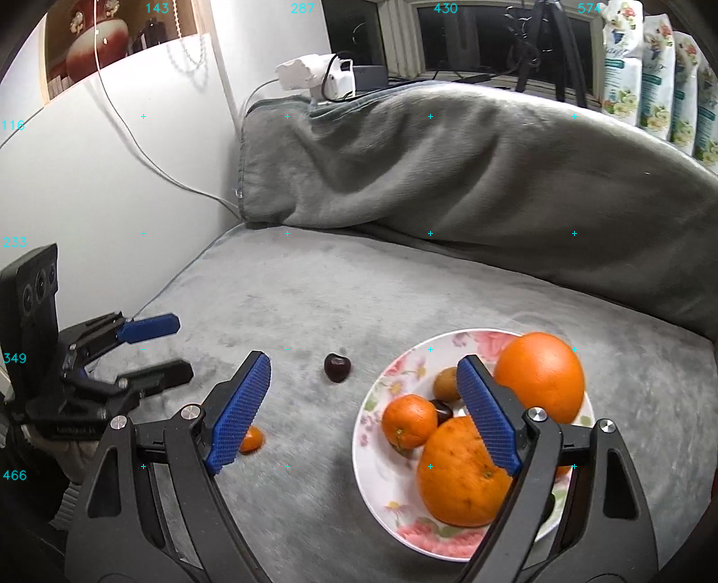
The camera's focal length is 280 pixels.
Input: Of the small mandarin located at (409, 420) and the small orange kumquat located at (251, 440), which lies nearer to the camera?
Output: the small mandarin
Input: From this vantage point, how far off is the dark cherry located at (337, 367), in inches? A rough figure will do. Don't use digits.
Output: nine inches
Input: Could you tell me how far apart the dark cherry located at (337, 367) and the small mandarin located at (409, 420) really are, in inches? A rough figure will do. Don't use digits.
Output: four inches
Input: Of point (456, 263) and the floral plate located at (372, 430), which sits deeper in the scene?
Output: point (456, 263)
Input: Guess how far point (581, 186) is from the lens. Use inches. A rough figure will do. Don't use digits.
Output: seven inches
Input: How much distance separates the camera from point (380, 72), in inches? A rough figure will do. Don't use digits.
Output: thirteen inches
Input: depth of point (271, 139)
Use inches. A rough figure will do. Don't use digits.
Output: fifteen inches
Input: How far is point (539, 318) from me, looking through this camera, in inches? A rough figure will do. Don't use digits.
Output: nine inches
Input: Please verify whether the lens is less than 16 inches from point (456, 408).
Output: yes
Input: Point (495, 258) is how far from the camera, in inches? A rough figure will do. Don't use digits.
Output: twelve inches
